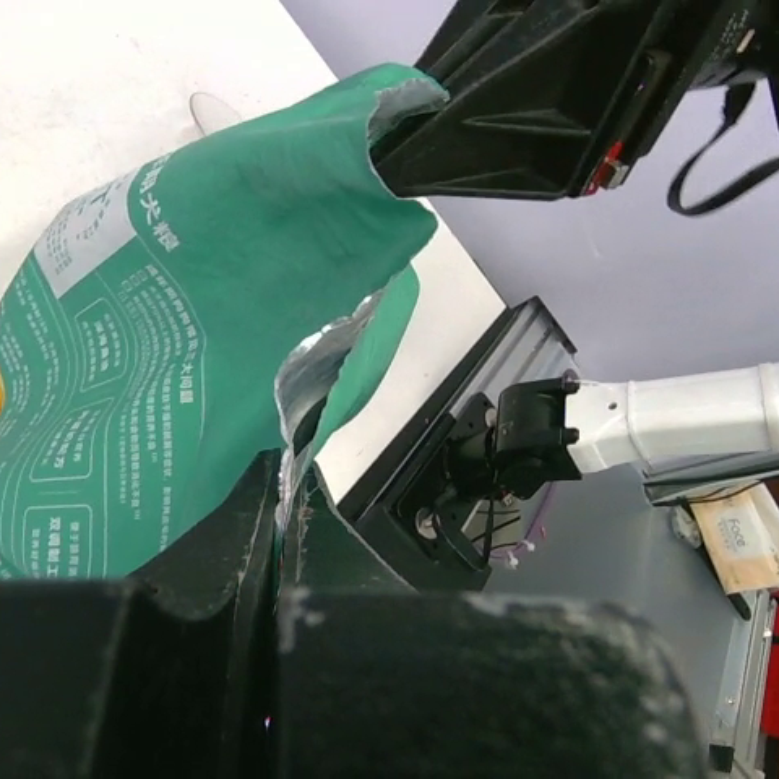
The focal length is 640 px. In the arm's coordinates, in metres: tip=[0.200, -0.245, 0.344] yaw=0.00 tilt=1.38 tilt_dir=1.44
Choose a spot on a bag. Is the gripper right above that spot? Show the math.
Bag: pixel (228, 226)
Spot straight below the gripper: (23, 612)
Offset right in the picture ≈ -0.023 m, after correcting for the viewing angle (in raw pixels, the point is right of the landing spot)
Offset up in the picture ≈ 0.057 m
Picture right, in the arm's axes = (cos(yaw), sin(yaw)) = (cos(0.00), sin(0.00)) = (1.000, 0.000)
Picture up, in the arm's axes = (-sin(yaw), cos(yaw)) = (0.000, 1.000)
Move = offset right × picture right + offset up × picture up = -0.023 × (1.000, 0.000) + 0.057 × (0.000, 1.000) = (-0.023, 0.057) m
Target = tip + move = (0.200, -0.245) + (-0.023, 0.057) = (0.177, -0.188) m
Length of the move = √((-0.023)² + 0.057²) = 0.061 m
Lined up (within 0.02 m)? 0.061 ≥ 0.02, so no
